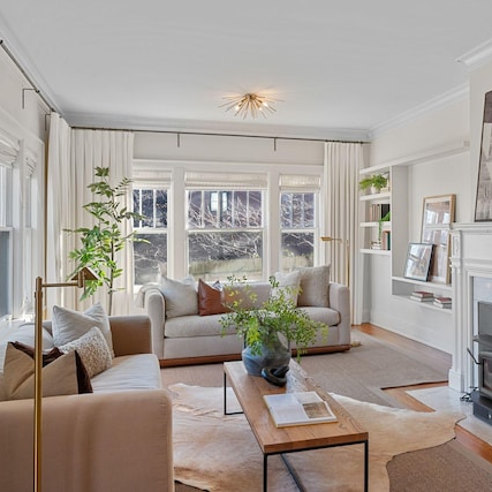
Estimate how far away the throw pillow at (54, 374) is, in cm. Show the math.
Endpoints: (3, 373), (87, 369)
Actual size ≈ 36.5 cm
Size in the image = √((87 - 3)² + (373 - 369)²) = 84 px
Focal length ≈ 510 px
Depth = focal length × actual size / size in the image = 510 × 36.5 / 84 = 221.6 cm
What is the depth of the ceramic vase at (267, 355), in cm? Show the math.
Endpoints: (244, 366), (288, 349)
Actual size ≈ 29.0 cm
Size in the image = √((288 - 244)² + (366 - 349)²) = 47 px
Depth = focal length × actual size / size in the image = 510 × 29.0 / 47 = 314.7 cm
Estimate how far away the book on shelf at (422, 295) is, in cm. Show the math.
Endpoints: (411, 294), (434, 295)
Actual size ≈ 24.8 cm
Size in the image = √((434 - 411)² + (295 - 294)²) = 23 px
Depth = focal length × actual size / size in the image = 510 × 24.8 / 23 = 549.9 cm
